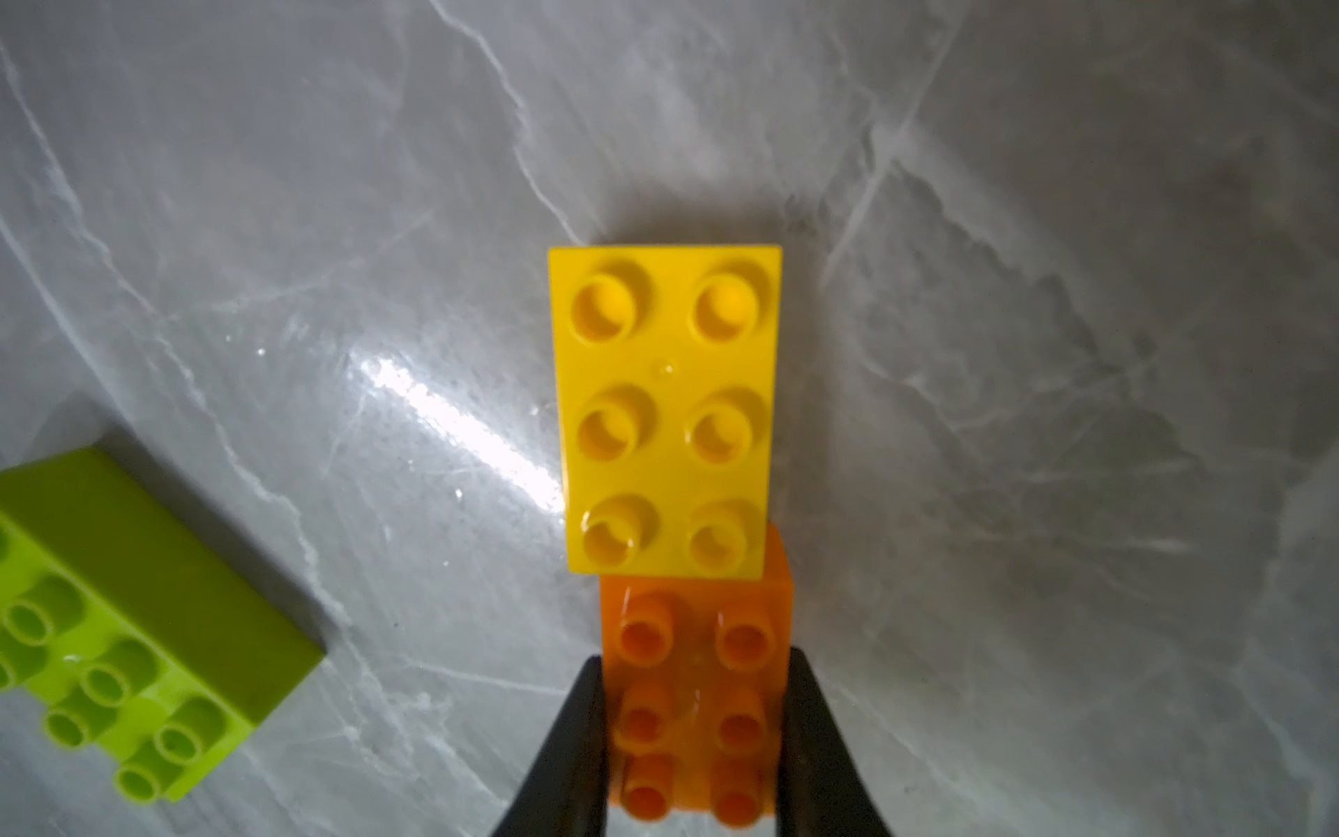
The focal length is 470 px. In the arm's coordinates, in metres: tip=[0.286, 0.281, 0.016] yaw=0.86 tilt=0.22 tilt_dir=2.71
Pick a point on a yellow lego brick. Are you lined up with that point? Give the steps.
Yellow lego brick: pixel (662, 315)
Going straight down, the gripper lands at: (668, 684)
Gap right in the image ~ 0.000 m
Gap up in the image ~ 0.070 m
Image right, in the arm's axes = (cos(yaw), sin(yaw)) = (cos(0.86), sin(0.86)) = (0.652, 0.758)
Image up, in the arm's axes = (-sin(yaw), cos(yaw)) = (-0.758, 0.652)
Move = gap right * image right + gap up * image up = 0.000 * (0.652, 0.758) + 0.070 * (-0.758, 0.652) = (-0.053, 0.046) m
New position = tip + move = (0.286, 0.281) + (-0.053, 0.046) = (0.233, 0.327) m
Distance to move = sqrt((-0.053)**2 + 0.046**2) = 0.070 m
Lined up (within 0.02 m)? 0.070 >= 0.02, so no
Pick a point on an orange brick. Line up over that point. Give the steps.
Orange brick: pixel (694, 635)
Going straight down, the gripper lands at: (668, 684)
Gap right in the image ~ 0.005 m
Gap up in the image ~ 0.020 m
Image right, in the arm's axes = (cos(yaw), sin(yaw)) = (cos(0.86), sin(0.86)) = (0.652, 0.758)
Image up, in the arm's axes = (-sin(yaw), cos(yaw)) = (-0.758, 0.652)
Move = gap right * image right + gap up * image up = 0.005 * (0.652, 0.758) + 0.020 * (-0.758, 0.652) = (-0.012, 0.017) m
New position = tip + move = (0.286, 0.281) + (-0.012, 0.017) = (0.274, 0.298) m
Distance to move = sqrt((-0.012)**2 + 0.017**2) = 0.021 m
Lined up already (within 0.02 m)? 0.021 >= 0.02, so no
